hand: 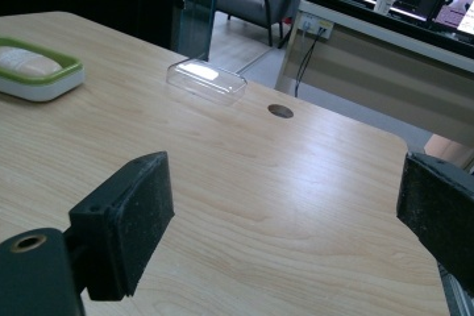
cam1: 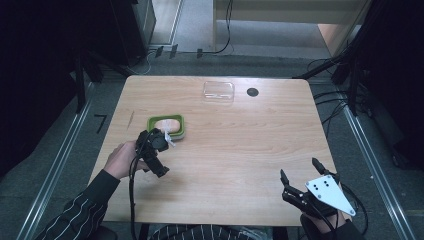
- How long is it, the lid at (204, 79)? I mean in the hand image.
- The length of the lid at (204, 79) is about 133 millimetres.
